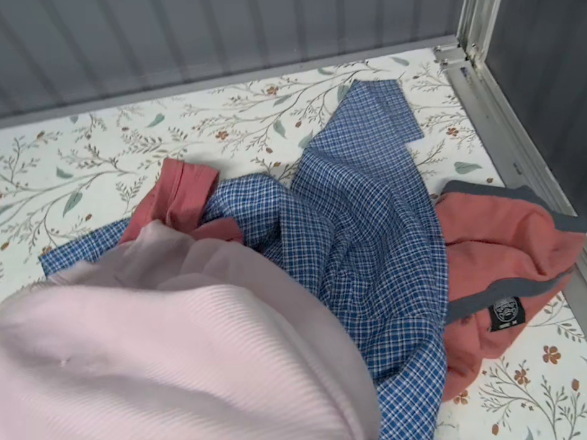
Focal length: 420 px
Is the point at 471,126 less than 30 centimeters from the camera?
Nope.

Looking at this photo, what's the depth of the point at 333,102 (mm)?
Approx. 547 millimeters.

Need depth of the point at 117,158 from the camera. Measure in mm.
Approx. 545 millimeters.

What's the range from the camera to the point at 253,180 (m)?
Approx. 0.397 meters.

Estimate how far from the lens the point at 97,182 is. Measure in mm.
Approx. 528 millimeters.

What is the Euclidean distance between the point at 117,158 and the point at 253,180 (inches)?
Approx. 9.0 inches.

